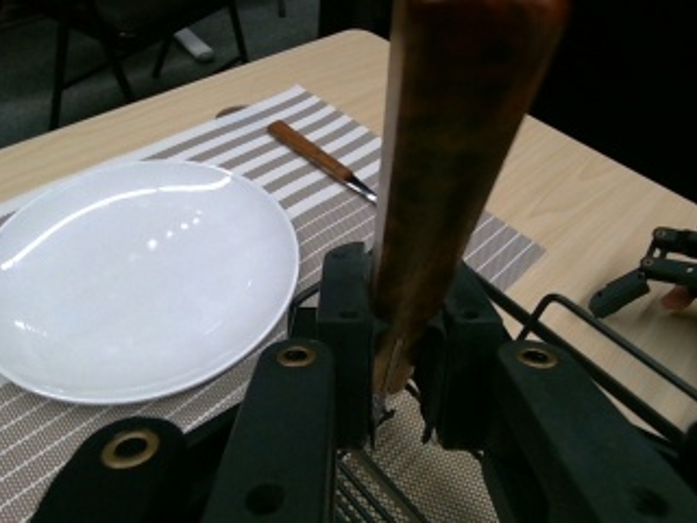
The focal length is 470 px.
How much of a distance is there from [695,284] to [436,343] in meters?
0.294

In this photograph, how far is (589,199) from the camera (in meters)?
0.416

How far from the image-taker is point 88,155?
1.305ft

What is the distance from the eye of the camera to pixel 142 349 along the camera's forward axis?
28.0cm

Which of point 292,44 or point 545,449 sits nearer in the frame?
point 545,449

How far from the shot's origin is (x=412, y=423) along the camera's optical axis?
26.8 centimetres

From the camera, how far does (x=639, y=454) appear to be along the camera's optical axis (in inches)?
2.09

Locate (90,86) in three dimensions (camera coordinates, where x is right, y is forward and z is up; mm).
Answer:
(-844, 1539, 574)

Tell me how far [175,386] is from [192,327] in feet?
0.156

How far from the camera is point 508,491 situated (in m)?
0.071

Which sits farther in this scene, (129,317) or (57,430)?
(129,317)

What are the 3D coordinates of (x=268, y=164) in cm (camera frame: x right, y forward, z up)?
(-6.9, 40.8, 8.4)

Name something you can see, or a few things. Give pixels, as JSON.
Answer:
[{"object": "wooden-handled utensil", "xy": [449, 153]}]

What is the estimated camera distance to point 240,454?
5.3cm

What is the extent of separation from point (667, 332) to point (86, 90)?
1.718 metres

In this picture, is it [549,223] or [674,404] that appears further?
[549,223]

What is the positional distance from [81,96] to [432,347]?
1744 millimetres

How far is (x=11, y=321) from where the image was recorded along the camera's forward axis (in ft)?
0.916
